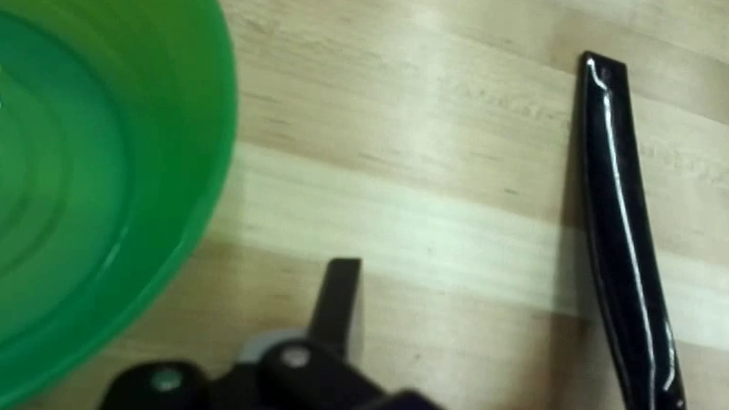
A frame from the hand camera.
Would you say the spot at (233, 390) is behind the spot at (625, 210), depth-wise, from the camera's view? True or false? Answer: false
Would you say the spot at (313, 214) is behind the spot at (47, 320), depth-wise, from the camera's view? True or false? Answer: true
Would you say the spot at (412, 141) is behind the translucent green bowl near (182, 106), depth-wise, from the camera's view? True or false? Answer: true
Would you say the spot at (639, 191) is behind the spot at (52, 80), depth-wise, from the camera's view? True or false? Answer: true
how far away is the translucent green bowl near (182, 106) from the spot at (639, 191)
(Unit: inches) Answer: 5.1 in
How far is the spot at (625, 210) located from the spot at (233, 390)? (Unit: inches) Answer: 4.9 in
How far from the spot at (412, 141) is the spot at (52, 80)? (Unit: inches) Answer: 3.6 in
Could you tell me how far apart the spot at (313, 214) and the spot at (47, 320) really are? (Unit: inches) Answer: 2.5 in
